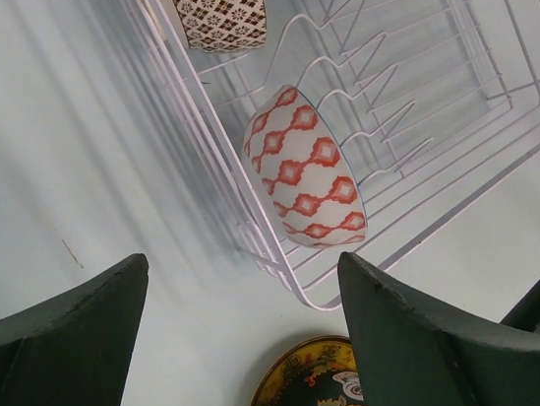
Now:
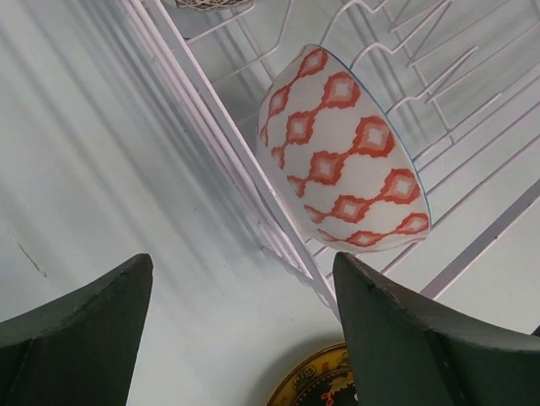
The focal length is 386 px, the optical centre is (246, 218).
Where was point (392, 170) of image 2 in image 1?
[338, 177]
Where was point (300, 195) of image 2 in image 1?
[270, 193]
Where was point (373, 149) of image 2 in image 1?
[324, 160]
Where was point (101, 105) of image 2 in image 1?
[116, 119]
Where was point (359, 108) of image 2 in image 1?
[316, 131]
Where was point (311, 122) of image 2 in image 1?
[282, 139]
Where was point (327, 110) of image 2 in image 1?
[293, 131]
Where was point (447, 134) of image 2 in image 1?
[397, 169]
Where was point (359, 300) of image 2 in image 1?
on the gripper
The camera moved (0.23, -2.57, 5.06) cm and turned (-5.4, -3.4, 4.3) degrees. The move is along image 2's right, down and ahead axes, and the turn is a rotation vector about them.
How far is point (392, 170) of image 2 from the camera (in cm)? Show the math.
In image 1: (338, 177)
Lens distortion: small
Without the rotation = (338, 177) rotated by (5.4, 3.4, -4.3) degrees = (359, 131)
Parallax in y = 131 - 170 = -39 px
Pixels from centre = 131 - 218 = -87 px
Depth = (focal length × move down - pixels from centre × move ahead) / parallax = (386 × (-2.57) - (-87) × 5.06) / (-39) = (-992.02 - (-440.22)) / (-39) = -551.8 / (-39) = 14.1 cm
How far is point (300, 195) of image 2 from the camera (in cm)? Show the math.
In image 1: (270, 193)
Lens distortion: small
Without the rotation = (270, 193) rotated by (5.4, 3.4, -4.3) degrees = (290, 153)
Parallax in y = 153 - 195 = -42 px
Pixels from centre = 153 - 218 = -65 px
Depth = (focal length × move down - pixels from centre × move ahead) / parallax = (386 × (-2.57) - (-65) × 5.06) / (-42) = (-992.02 - (-328.9)) / (-42) = -663.12 / (-42) = 15.8 cm
